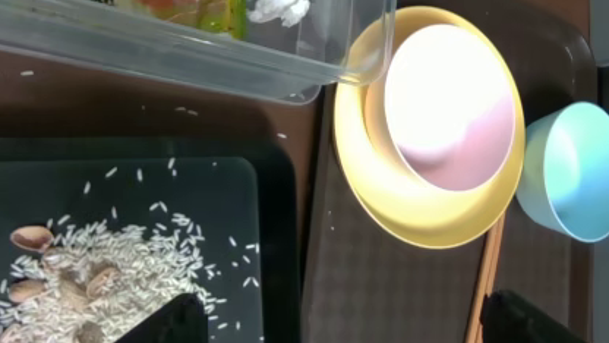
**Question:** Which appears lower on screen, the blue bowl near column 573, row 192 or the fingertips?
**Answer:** The fingertips are lower in the photo.

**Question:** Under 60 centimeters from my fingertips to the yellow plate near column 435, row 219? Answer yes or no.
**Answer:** Yes.

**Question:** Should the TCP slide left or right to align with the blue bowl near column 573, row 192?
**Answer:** Right for the blue bowl near column 573, row 192.

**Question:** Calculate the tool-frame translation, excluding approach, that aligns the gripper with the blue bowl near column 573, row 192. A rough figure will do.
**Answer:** Aligning the claw with the blue bowl near column 573, row 192 in the gripper frame takes 22 centimeters right and 16 centimeters down.

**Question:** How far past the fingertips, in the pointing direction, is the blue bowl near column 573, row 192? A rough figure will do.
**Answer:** The blue bowl near column 573, row 192 is 31 centimeters ahead.

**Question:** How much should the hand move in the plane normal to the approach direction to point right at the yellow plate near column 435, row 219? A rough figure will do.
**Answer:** The gripper should go 8 centimeters right and 14 centimeters down.

